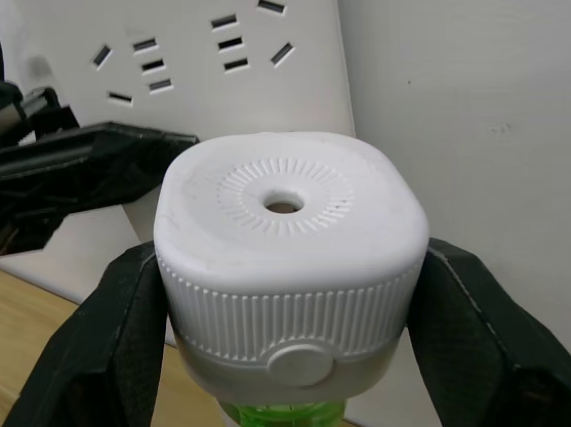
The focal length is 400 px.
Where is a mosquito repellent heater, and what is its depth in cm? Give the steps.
Position in the image: (287, 247)
Edges: (165, 291), (413, 291)
Apparent size = 413 - 165 = 248 px
True size ≈ 5.0 cm
Distance from the camera = focal length × true size / apparent size = 400 × 5.0 / 248 = 8.1 cm
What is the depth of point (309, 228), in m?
0.08
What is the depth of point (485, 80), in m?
0.13
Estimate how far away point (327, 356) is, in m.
0.08
